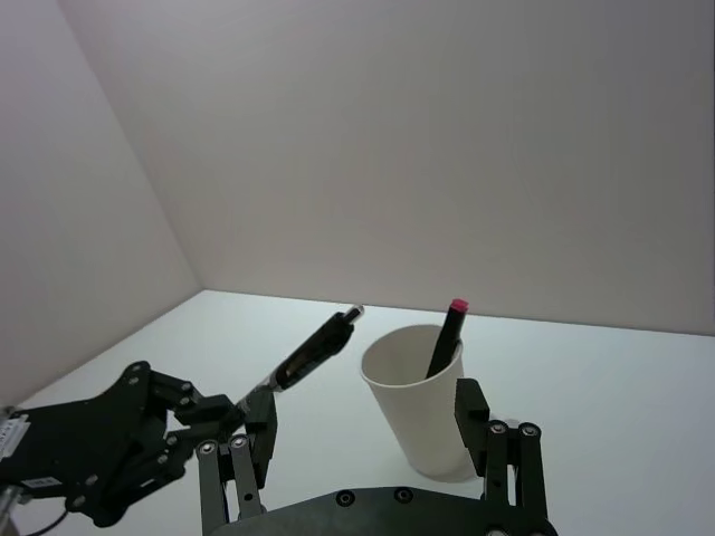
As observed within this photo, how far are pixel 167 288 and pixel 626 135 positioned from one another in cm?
85.0

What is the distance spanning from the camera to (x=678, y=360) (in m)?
0.404

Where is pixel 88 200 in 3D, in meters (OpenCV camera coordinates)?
(-0.483, -0.124, 0.793)

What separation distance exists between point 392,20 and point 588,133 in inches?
8.87

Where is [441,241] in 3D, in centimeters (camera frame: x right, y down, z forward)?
(11.0, -3.4, 55.7)

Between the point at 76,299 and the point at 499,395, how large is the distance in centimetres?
74.9

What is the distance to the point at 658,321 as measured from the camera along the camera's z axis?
0.436 m

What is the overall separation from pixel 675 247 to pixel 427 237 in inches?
10.34

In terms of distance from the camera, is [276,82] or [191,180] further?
[191,180]

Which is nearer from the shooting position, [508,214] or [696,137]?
[696,137]

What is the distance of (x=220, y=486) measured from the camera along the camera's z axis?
125mm

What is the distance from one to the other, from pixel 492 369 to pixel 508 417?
0.074 metres

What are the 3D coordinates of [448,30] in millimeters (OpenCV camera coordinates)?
(91, -230, 422)

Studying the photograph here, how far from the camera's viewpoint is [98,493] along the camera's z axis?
0.221 meters

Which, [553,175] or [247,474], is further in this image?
[553,175]

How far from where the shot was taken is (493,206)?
0.487 meters

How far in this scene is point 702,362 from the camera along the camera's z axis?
39.3cm

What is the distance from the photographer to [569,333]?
0.485m

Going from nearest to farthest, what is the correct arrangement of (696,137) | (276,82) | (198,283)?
(696,137) < (276,82) < (198,283)

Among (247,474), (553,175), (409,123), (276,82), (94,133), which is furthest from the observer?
(94,133)

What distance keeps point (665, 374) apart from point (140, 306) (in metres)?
0.868

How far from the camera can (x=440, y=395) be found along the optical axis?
0.342 metres

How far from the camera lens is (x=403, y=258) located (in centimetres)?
61.2
